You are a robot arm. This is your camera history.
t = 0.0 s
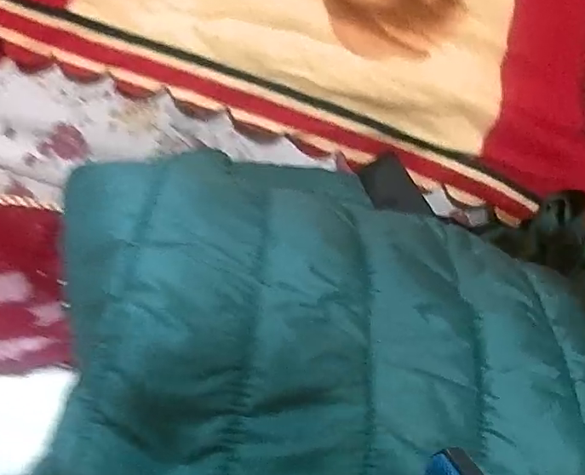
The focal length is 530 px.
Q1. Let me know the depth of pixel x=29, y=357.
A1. 212 mm

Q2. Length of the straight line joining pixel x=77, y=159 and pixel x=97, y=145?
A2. 16 mm

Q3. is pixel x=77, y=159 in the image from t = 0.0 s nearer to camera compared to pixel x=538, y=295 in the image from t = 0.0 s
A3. No

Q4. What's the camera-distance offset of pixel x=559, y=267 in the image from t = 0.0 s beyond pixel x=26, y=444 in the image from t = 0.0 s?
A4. 148 mm

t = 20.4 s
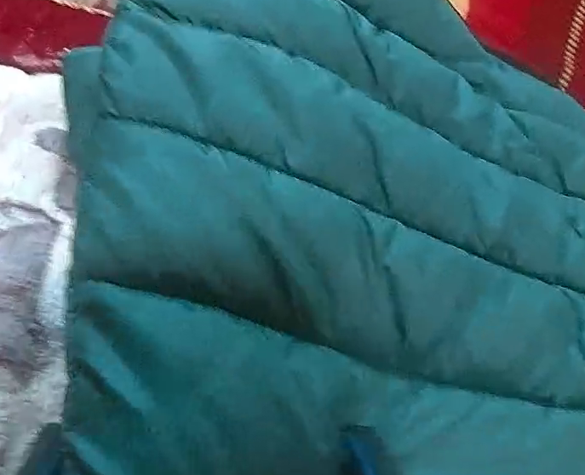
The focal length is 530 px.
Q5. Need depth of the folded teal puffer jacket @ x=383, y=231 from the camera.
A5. 130 mm

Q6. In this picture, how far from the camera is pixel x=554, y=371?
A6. 134 mm

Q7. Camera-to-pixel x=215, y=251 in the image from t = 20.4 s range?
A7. 112 mm

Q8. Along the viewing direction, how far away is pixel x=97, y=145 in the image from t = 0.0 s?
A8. 299 mm

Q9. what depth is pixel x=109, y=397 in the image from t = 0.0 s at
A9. 159 mm

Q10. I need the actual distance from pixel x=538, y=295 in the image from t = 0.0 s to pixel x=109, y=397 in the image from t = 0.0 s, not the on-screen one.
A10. 203 mm

